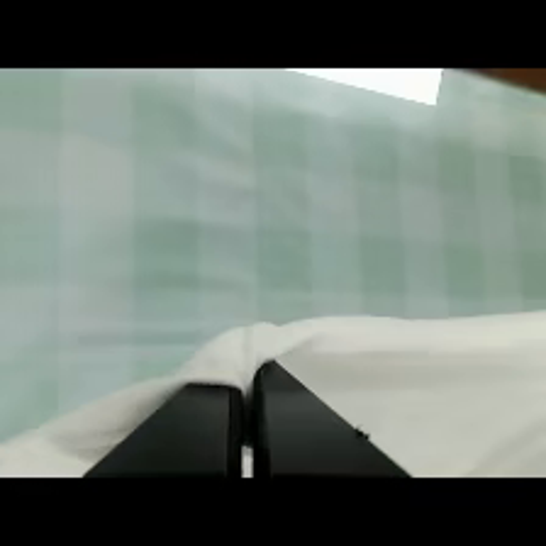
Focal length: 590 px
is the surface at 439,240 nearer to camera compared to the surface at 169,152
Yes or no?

No.

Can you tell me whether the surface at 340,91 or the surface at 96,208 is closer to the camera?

surface at 96,208

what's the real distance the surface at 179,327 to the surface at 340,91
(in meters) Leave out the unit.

0.196

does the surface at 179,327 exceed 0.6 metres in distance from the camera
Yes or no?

No.

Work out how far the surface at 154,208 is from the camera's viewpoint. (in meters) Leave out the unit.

0.325

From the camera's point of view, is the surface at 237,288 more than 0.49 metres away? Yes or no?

No.

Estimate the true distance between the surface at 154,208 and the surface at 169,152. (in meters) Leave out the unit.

0.035

